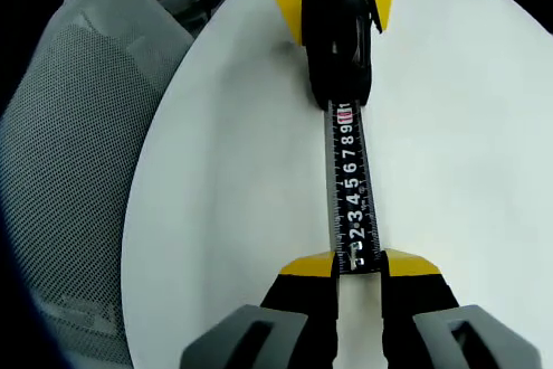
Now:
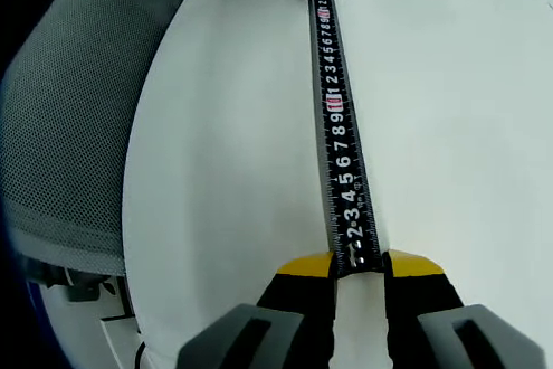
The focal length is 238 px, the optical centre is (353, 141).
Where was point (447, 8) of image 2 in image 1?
[502, 127]
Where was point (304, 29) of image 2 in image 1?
[318, 170]
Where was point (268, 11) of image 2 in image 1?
[271, 123]
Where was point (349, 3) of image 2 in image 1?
[379, 124]
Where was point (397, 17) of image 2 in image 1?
[443, 152]
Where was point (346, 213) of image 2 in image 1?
moved
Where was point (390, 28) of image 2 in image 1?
[434, 175]
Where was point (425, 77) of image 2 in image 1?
[471, 257]
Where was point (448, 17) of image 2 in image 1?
[504, 144]
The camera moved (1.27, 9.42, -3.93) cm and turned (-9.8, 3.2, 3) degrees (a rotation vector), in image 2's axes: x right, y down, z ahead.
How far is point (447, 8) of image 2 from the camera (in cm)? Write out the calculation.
Same point in image 1: (502, 127)
Lens distortion: too large to triangulate
Estimated depth ≈ 20.9 cm
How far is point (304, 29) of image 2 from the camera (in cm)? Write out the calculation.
Same point in image 1: (318, 170)
Lens distortion: too large to triangulate
Estimated depth ≈ 19.4 cm
